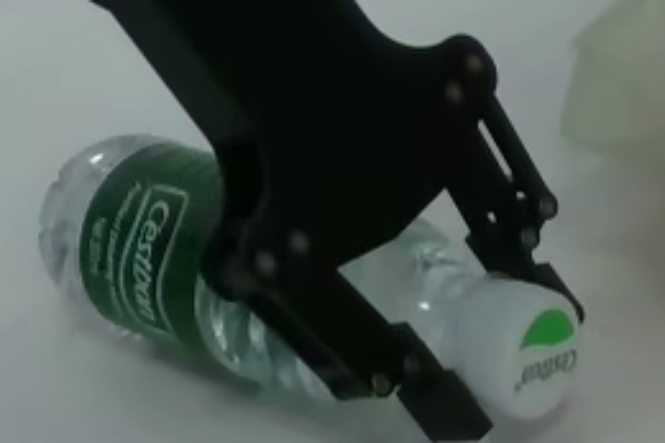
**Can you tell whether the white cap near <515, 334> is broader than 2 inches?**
No

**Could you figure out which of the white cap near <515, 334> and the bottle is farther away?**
The bottle

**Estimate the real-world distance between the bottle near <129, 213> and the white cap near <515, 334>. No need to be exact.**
~5 inches

